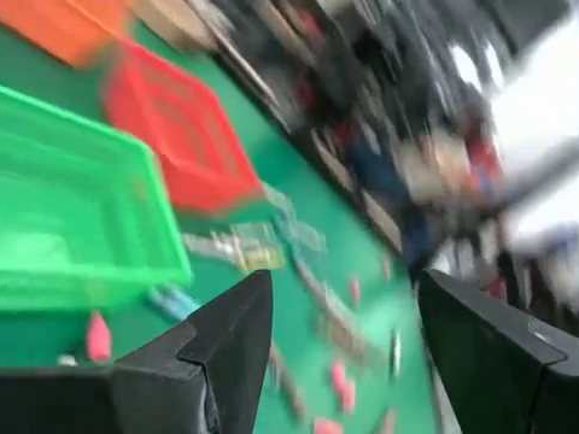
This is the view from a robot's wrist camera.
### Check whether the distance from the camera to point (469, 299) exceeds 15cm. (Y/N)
N

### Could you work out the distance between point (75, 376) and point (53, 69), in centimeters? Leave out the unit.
37.9

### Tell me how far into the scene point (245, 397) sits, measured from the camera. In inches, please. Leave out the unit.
3.1

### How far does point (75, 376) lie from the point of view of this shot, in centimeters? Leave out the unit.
3.6

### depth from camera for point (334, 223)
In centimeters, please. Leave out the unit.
65.9

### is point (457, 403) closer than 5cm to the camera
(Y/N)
N

